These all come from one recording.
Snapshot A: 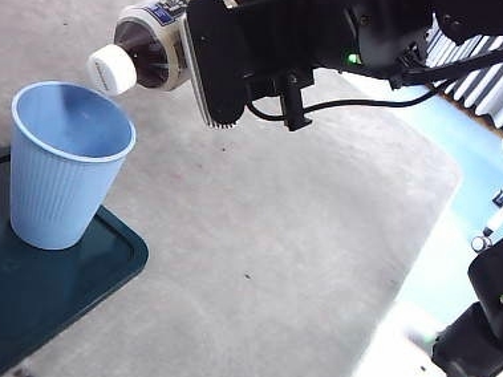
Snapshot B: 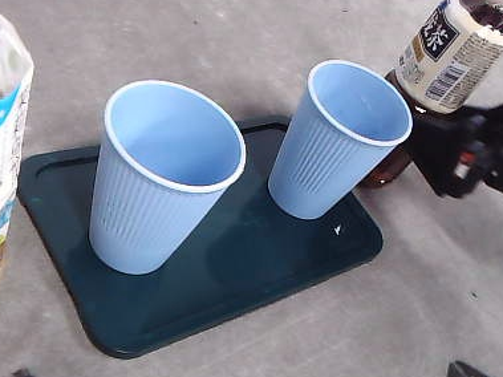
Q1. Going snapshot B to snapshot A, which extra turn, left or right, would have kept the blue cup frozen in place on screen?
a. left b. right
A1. a

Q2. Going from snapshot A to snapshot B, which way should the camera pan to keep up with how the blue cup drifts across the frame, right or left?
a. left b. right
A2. b

